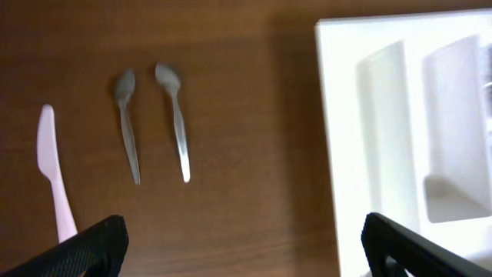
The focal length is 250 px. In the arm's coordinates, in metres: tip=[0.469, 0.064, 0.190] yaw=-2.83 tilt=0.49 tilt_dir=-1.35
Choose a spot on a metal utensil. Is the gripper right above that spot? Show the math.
Metal utensil: at (166, 76)
Going straight down, the gripper lands at: (237, 174)
Gap right in the picture ≈ -0.084 m
Gap up in the picture ≈ 0.112 m
Picture right, in the arm's axes = (cos(yaw), sin(yaw)) = (cos(-2.83), sin(-2.83)) = (-0.952, -0.307)
Picture up, in the arm's axes = (-sin(yaw), cos(yaw)) = (0.307, -0.952)
Move = gap right × picture right + gap up × picture up = -0.084 × (-0.952, -0.307) + 0.112 × (0.307, -0.952) = (0.114, -0.081) m
Goal = tip + move = (0.469, 0.064) + (0.114, -0.081) = (0.583, -0.017) m
Length of the move = √(0.114² + (-0.081)²) = 0.140 m
Lined up (within 0.02 m)? 0.140 ≥ 0.02, so no
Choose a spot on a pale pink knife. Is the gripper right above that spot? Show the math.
Pale pink knife: at (48, 165)
Going straight down, the gripper lands at: (237, 174)
Gap right in the picture ≈ -0.213 m
Gap up in the picture ≈ 0.010 m
Picture right, in the arm's axes = (cos(yaw), sin(yaw)) = (cos(-2.83), sin(-2.83)) = (-0.952, -0.307)
Picture up, in the arm's axes = (-sin(yaw), cos(yaw)) = (0.307, -0.952)
Move = gap right × picture right + gap up × picture up = -0.213 × (-0.952, -0.307) + 0.010 × (0.307, -0.952) = (0.206, 0.056) m
Goal = tip + move = (0.469, 0.064) + (0.206, 0.056) = (0.675, 0.120) m
Length of the move = √(0.206² + 0.056²) = 0.213 m
Lined up (within 0.02 m)? 0.213 ≥ 0.02, so no
